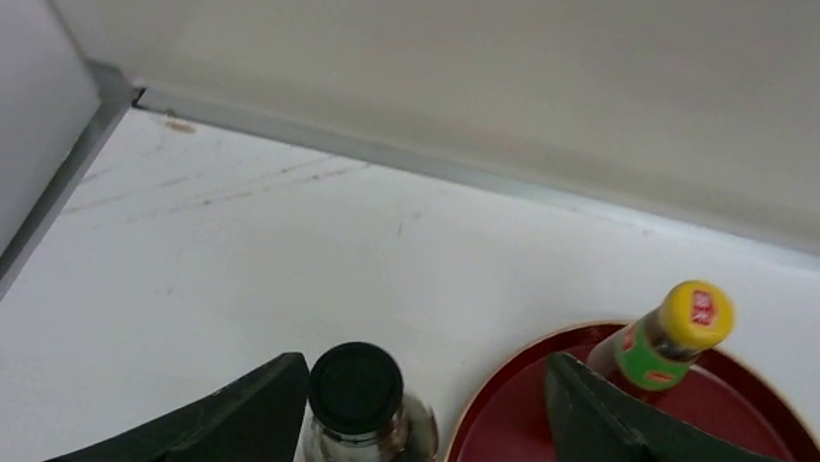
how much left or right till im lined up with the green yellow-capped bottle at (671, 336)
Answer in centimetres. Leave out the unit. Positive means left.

-11.7

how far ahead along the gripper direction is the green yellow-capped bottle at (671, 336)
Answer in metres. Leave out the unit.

0.077

